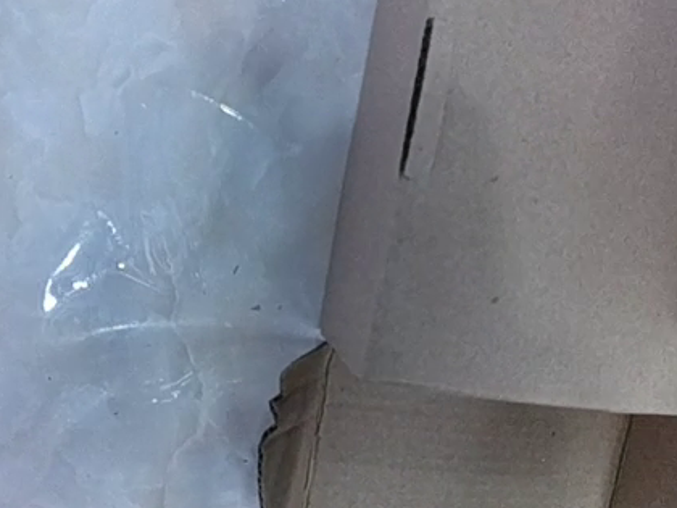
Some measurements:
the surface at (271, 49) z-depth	152 millimetres
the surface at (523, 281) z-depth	98 millimetres
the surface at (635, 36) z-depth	103 millimetres
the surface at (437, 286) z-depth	96 millimetres
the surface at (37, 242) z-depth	142 millimetres
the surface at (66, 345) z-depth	144 millimetres
